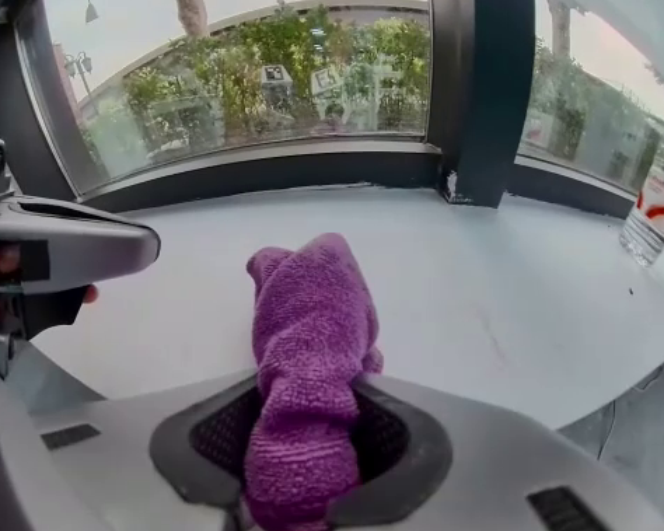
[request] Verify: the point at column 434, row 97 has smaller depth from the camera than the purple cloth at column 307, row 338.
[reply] no
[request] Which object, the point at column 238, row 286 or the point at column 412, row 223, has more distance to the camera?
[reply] the point at column 412, row 223
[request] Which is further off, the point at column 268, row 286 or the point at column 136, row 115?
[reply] the point at column 136, row 115
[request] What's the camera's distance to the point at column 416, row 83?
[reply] 25.1 cm
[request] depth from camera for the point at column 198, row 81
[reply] 24.5 cm
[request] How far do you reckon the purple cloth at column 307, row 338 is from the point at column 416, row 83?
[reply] 37.5 cm
